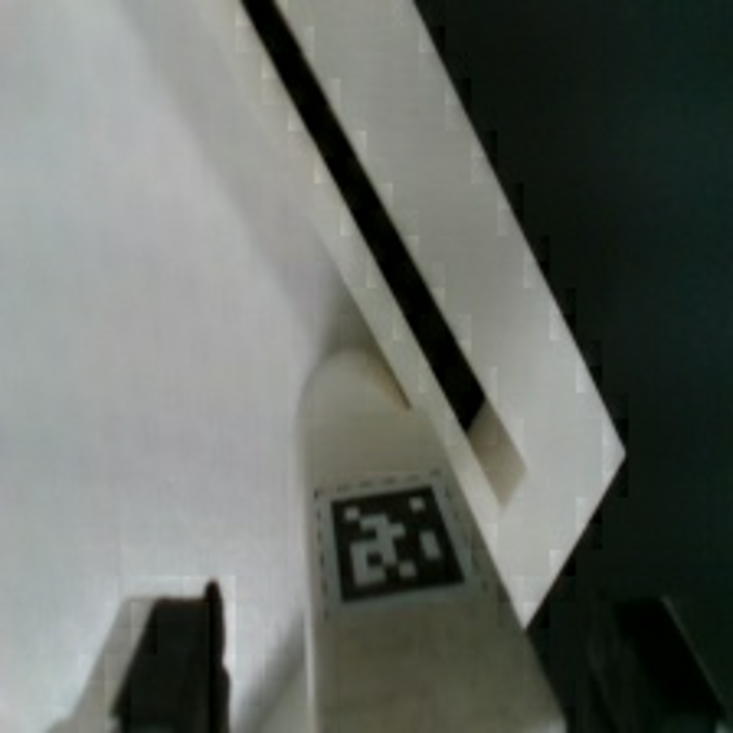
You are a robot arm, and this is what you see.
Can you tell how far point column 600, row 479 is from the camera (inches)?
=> 5.4 in
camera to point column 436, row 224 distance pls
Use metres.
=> 0.118 m
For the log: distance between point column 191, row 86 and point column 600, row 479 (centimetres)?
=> 11.9 cm
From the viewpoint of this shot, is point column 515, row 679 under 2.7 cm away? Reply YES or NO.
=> NO
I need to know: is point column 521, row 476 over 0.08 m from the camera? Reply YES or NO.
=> YES
